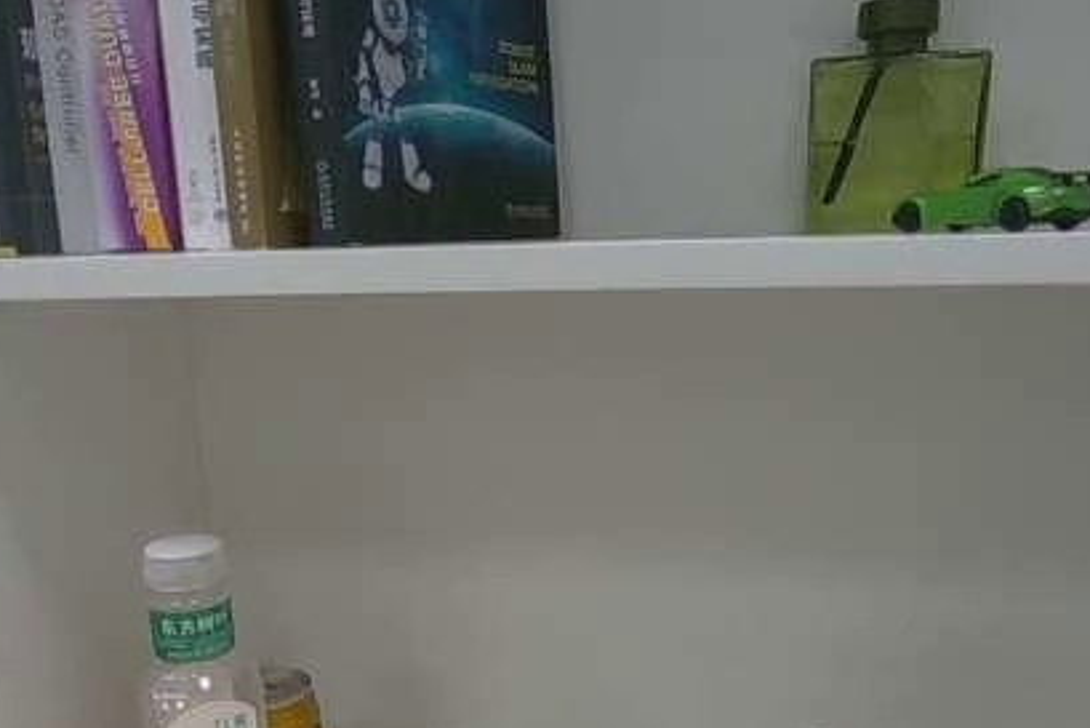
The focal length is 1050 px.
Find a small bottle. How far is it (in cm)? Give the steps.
Location: (899, 145)
Edges: (811, 114), (984, 114)
Size in pixels = 984 - 811 = 173 px
Physical size ≈ 8.7 cm
Distance = focal length × physical size / size in pixels = 1050 × 8.7 / 173 = 52.8 cm
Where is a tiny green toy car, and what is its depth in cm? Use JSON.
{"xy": [1006, 198], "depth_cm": 40.0}
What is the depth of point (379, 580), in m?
0.727
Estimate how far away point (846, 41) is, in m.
0.576
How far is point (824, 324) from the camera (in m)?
0.618
